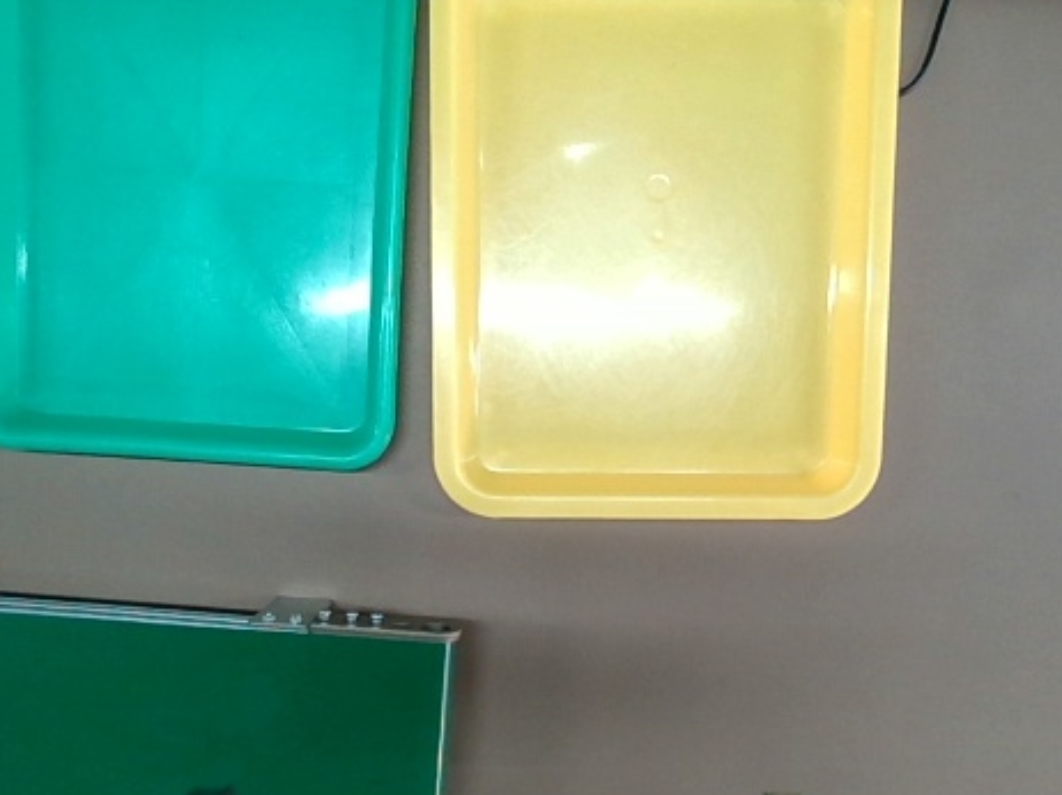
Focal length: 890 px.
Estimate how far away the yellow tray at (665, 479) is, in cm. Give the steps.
Real span ≈ 26.3 cm
Edges: (433, 229), (890, 229)
Span in the image = 890 − 433 = 457 px
Distance from the camera = focal length × real span ÷ span in the image = 890 × 26.3 ÷ 457 = 51.2 cm
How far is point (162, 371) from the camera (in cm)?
53.8
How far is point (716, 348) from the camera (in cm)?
54.4
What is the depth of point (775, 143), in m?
0.531
